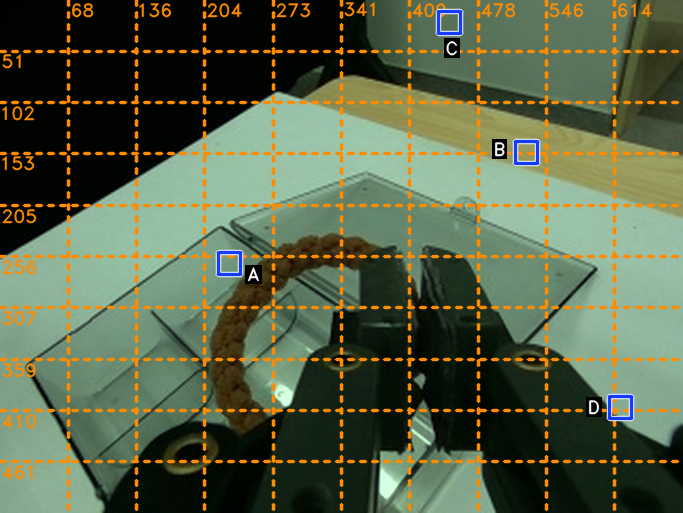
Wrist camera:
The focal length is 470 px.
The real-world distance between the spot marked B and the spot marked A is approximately 25.6 cm.
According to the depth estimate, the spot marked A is 29.7 cm from the camera.
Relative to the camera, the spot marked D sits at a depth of 20.2 cm.
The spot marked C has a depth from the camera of 141.4 cm.
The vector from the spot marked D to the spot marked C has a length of 146.4 cm.
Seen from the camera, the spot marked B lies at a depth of 37.9 cm.
